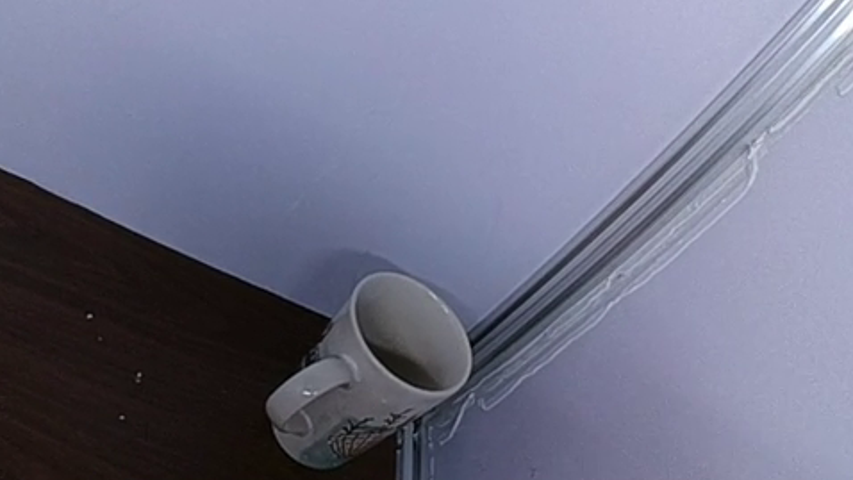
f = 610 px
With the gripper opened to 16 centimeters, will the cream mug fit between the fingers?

Yes

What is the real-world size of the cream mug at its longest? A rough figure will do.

16 centimeters.

